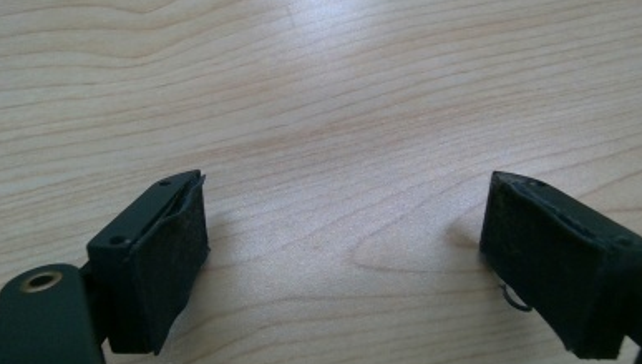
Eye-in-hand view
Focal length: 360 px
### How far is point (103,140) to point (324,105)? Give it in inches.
Estimated: 3 inches.

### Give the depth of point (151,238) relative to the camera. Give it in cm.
Point (151,238) sits about 7 centimetres away.

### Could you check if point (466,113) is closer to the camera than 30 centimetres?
yes

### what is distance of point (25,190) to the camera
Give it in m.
Roughly 0.11 metres.

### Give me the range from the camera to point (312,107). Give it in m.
It's roughly 0.13 metres from the lens.

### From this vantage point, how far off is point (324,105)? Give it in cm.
Its depth is about 13 centimetres.

